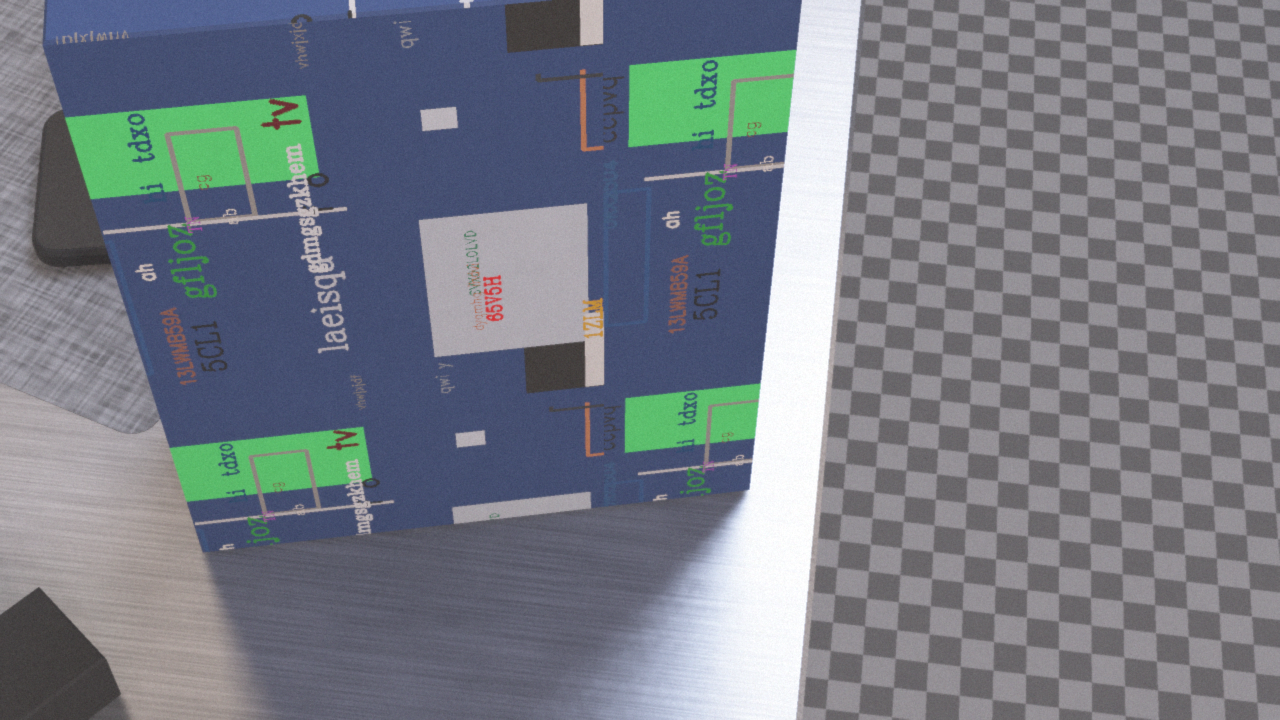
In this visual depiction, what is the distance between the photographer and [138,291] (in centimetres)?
49.6

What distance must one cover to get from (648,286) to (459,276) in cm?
5.1

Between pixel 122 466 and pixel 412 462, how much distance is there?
0.104 metres

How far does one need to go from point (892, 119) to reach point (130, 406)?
41.36 inches

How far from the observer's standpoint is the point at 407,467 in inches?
22.63

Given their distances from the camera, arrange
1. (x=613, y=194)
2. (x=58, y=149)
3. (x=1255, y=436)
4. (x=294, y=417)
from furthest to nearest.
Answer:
(x=1255, y=436), (x=58, y=149), (x=294, y=417), (x=613, y=194)

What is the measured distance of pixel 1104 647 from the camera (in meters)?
1.304

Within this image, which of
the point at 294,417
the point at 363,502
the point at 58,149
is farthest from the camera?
the point at 58,149

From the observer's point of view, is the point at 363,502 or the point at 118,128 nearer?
the point at 118,128

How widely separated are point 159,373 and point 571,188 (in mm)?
125

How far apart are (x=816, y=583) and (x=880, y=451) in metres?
0.120

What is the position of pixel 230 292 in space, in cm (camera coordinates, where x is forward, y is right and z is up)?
(50.1, -10.4, 1.7)

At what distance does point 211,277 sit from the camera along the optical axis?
19.50 inches

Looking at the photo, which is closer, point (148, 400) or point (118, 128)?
point (118, 128)

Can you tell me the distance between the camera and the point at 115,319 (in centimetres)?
64.9

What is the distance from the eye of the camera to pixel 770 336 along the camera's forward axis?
0.649 meters

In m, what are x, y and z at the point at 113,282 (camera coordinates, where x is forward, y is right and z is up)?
(0.658, -0.176, 0.026)

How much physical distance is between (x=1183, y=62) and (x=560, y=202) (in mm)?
1253

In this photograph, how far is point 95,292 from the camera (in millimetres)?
656

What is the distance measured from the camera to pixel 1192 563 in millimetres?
1344

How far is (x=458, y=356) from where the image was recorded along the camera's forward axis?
1.758 feet

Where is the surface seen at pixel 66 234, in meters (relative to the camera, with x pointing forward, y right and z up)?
(0.660, -0.192, 0.042)

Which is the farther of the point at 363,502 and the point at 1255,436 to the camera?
the point at 1255,436
